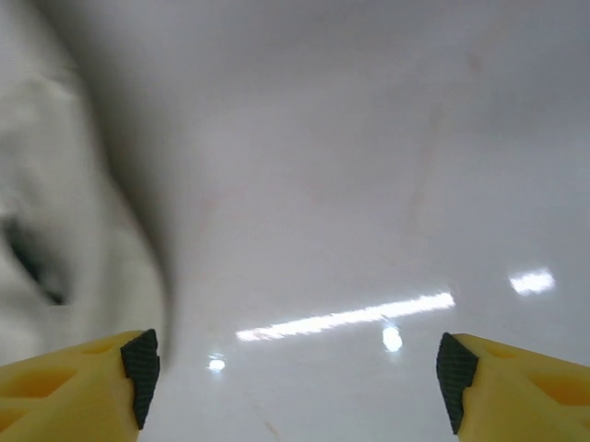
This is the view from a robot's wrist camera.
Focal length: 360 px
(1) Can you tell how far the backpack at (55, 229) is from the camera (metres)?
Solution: 0.168
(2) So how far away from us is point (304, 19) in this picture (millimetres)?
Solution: 155
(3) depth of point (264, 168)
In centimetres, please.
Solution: 17.7
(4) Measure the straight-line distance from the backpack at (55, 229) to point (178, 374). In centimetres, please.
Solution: 11.8
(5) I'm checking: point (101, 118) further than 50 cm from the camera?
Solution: No
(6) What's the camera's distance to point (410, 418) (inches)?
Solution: 7.6
